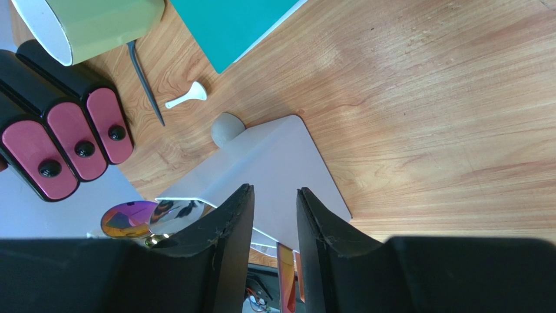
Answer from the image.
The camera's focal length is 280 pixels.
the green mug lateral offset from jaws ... 162 mm left
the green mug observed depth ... 232 mm
